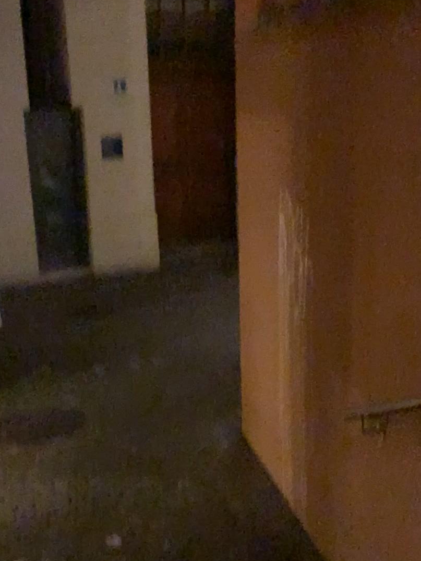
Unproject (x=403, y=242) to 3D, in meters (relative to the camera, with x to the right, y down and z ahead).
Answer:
(0.63, -0.12, 2.77)

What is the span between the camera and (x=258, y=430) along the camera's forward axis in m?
4.74

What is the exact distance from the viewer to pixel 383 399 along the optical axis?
9.82 feet

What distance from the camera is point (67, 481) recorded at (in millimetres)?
4821

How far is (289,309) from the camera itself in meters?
3.92

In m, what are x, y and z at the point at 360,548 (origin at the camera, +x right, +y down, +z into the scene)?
(0.59, 1.06, 3.31)

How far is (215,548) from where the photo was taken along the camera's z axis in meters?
4.06

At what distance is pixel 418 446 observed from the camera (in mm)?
2739

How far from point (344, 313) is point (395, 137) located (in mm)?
813

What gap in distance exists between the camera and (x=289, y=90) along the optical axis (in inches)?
150

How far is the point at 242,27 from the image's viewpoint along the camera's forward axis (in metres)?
4.43

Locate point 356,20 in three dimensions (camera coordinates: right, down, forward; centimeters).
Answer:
(53, -94, 305)

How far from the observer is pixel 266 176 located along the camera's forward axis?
422 cm
